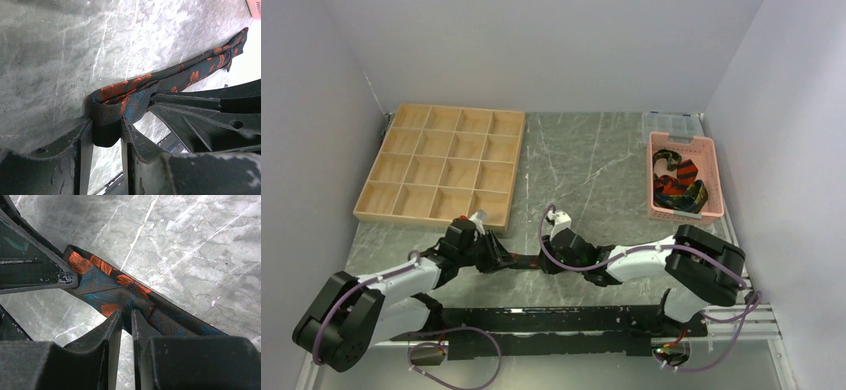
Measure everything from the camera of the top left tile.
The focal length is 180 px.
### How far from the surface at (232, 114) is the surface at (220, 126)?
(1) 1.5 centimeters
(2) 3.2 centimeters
1

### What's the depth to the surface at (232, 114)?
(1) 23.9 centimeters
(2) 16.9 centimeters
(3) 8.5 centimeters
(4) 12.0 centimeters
2

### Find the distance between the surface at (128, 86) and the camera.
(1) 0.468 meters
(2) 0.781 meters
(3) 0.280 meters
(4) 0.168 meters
4

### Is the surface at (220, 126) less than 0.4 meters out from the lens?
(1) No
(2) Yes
2

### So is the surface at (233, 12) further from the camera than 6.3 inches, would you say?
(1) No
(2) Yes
2

